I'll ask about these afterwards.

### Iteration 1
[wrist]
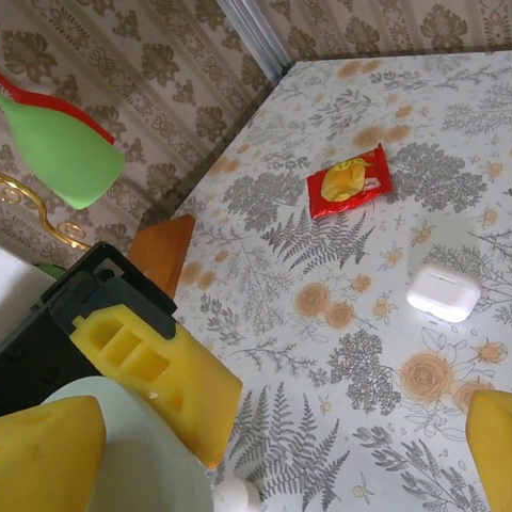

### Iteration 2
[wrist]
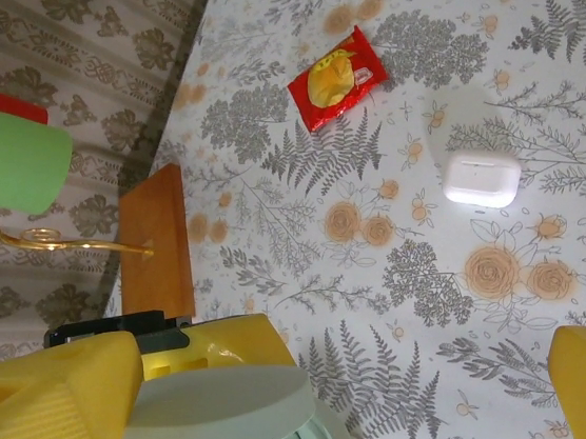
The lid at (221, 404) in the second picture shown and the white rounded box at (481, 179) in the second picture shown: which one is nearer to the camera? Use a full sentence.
Between the white rounded box at (481, 179) in the second picture shown and the lid at (221, 404) in the second picture shown, the nearer to the camera turns out to be the lid.
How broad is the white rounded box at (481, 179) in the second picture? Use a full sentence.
The white rounded box at (481, 179) in the second picture measures 5.7 cm across.
